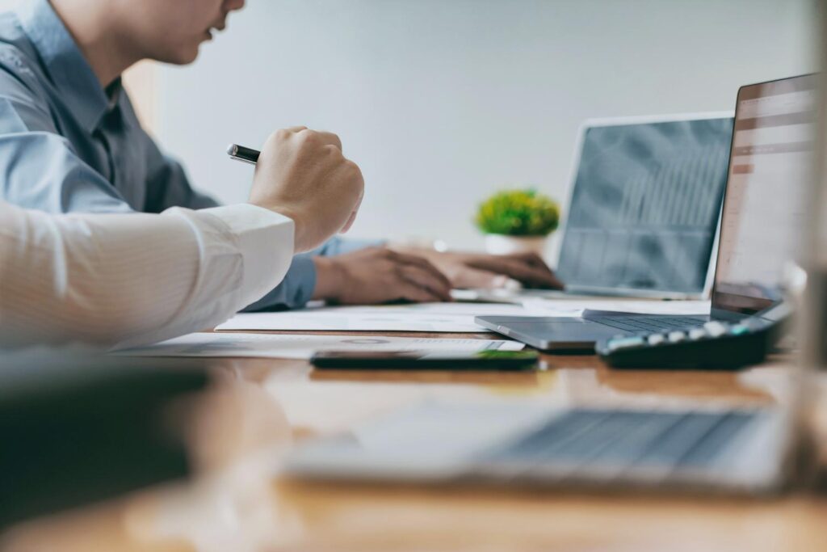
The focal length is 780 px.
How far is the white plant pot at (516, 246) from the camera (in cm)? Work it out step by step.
Edge pixels: (484, 243), (545, 246)
True span ≈ 12.3 cm
Apparent span = √((545 − 484)² + (246 − 243)²) = 61 px
Depth = focal length × true span ÷ apparent span = 780 × 12.3 ÷ 61 = 157.3 cm
